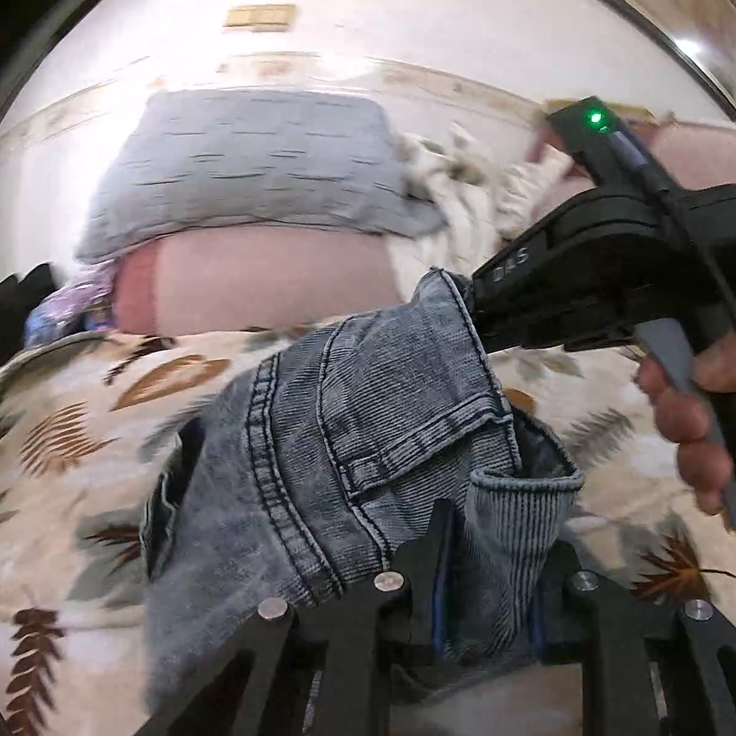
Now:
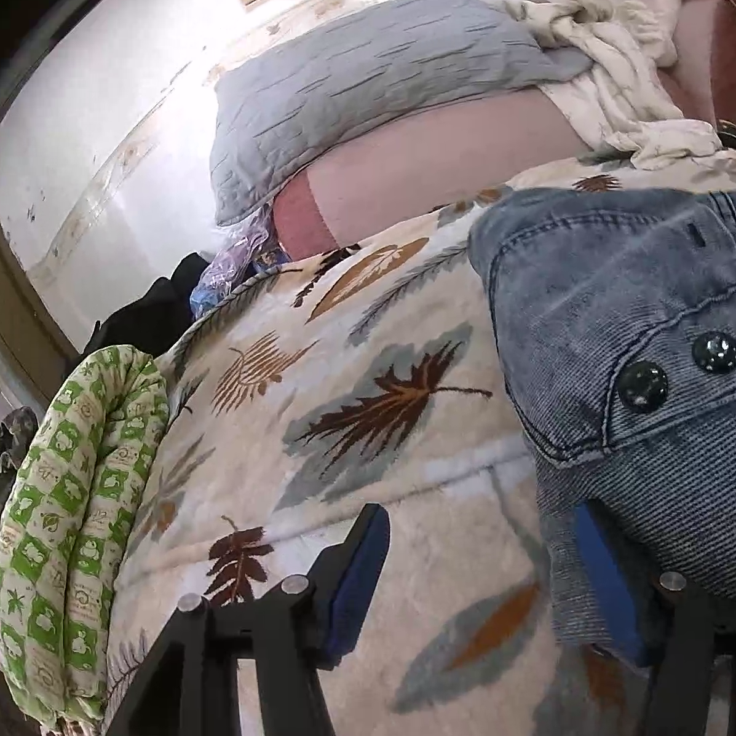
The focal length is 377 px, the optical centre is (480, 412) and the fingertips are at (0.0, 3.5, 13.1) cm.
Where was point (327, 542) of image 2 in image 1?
[105, 640]
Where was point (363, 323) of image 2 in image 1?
[153, 439]
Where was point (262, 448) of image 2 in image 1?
[57, 532]
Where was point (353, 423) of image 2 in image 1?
[132, 542]
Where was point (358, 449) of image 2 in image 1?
[133, 567]
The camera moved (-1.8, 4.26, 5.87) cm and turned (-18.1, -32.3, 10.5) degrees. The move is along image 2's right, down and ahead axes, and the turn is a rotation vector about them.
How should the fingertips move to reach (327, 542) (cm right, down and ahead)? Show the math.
Match in image 1: (105, 640)
Lens distortion: too large to triangulate
Depth by eye ≈ 17.7 cm
Right of the camera ≈ -8.0 cm
Down from the camera ≈ 6.8 cm
From the fingertips = (right, down, depth) - fingertips = (-8.0, 6.8, 17.7) - (0.0, 3.5, 13.1) = (-8.0, 3.3, 4.6) cm
Between the fingers? no
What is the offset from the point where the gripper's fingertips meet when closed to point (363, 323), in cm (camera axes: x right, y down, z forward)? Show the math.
Match in image 1: (153, 439)
Lens distortion: too large to triangulate
Depth by eye ≈ 32.9 cm
Right of the camera ≈ -10.8 cm
Down from the camera ≈ -8.2 cm
From the fingertips = (right, down, depth) - fingertips = (-10.8, -8.2, 32.9) - (0.0, 3.5, 13.1) = (-10.8, -11.7, 19.8) cm
Between the fingers? no
